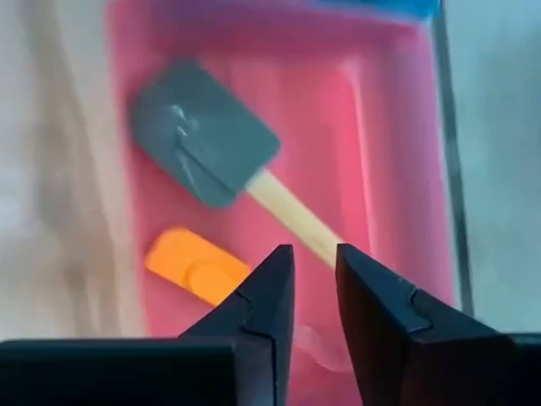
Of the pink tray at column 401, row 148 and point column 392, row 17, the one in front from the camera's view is point column 392, row 17.
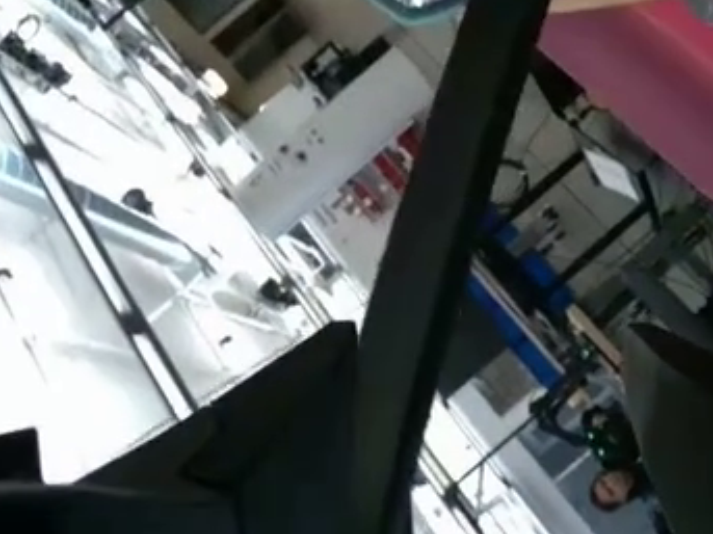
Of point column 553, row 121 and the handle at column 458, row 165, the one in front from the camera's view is the handle at column 458, row 165.
